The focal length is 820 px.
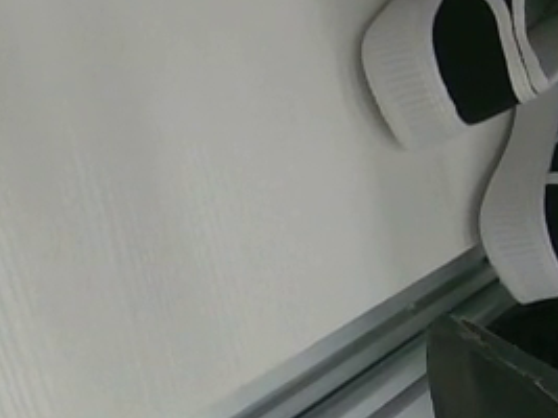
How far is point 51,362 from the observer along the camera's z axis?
0.982ft

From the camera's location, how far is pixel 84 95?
0.321 metres

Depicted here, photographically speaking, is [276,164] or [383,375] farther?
[383,375]

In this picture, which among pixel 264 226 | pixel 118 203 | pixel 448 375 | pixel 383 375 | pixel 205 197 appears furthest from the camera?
pixel 383 375

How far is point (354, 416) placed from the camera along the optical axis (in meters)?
0.430

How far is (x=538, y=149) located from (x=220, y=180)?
24.6 cm

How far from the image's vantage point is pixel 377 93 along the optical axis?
1.453 feet

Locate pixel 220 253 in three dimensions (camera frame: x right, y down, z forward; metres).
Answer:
(-0.027, 0.020, 0.368)

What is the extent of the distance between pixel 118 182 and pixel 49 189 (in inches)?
1.29

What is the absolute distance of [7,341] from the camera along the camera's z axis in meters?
0.286

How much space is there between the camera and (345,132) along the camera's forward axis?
44.1cm

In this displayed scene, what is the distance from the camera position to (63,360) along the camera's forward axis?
30.3 centimetres

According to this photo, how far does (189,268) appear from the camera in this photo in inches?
13.95

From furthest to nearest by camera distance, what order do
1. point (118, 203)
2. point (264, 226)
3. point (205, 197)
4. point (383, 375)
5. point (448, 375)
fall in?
1. point (383, 375)
2. point (264, 226)
3. point (205, 197)
4. point (118, 203)
5. point (448, 375)

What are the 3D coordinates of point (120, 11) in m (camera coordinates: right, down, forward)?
(-0.067, -0.082, 0.337)

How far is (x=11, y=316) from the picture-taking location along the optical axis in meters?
0.289

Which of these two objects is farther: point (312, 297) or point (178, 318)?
point (312, 297)

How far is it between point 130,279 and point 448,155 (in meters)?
0.253

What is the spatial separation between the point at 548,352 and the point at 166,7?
0.336 metres

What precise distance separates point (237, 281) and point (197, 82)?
0.092 m

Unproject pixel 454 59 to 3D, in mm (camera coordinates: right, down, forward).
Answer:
(87, -75, 426)

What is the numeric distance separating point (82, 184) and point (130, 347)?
6.9 centimetres
